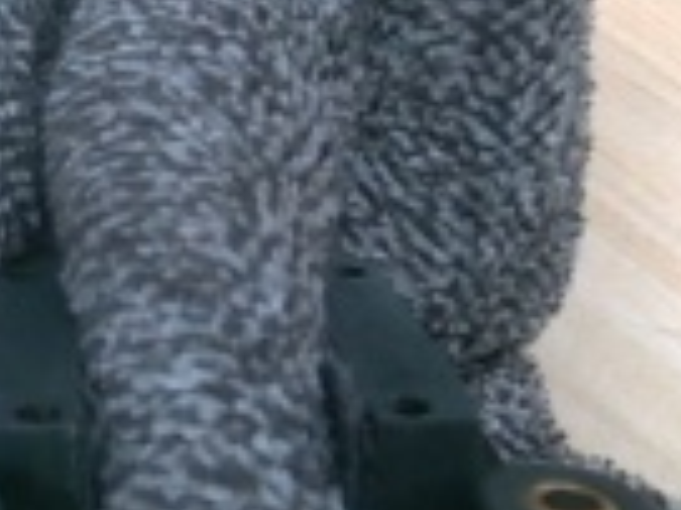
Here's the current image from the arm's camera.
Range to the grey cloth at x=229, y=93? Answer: Around 8.0 centimetres.
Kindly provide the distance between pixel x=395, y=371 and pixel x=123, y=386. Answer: Around 2.0 centimetres.
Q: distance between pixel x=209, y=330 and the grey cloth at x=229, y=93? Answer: Around 1.8 centimetres.
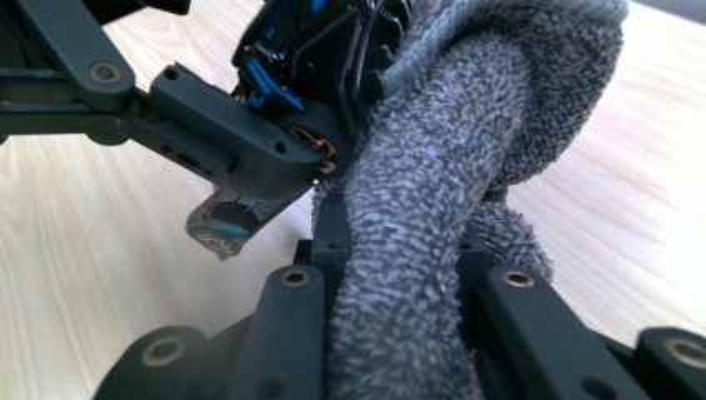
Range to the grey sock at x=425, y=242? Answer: Around 7.0 centimetres.
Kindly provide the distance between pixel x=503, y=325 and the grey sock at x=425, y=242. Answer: Around 2.0 centimetres.
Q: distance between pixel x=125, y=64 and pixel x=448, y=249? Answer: Around 7.6 centimetres.
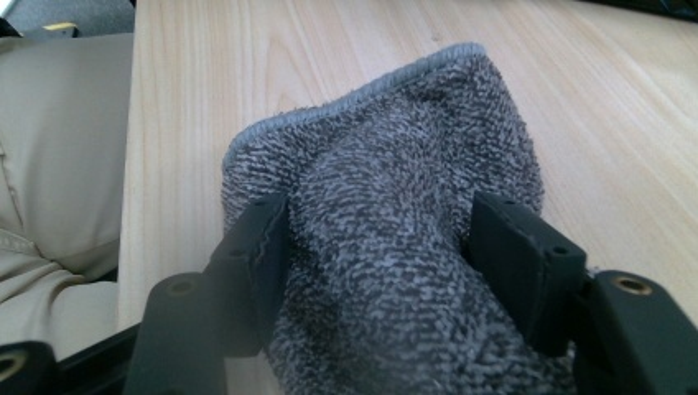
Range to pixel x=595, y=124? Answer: Around 15.0 centimetres.
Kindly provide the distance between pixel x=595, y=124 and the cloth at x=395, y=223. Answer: Around 12.1 centimetres.
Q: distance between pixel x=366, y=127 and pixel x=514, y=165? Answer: Around 4.7 centimetres.
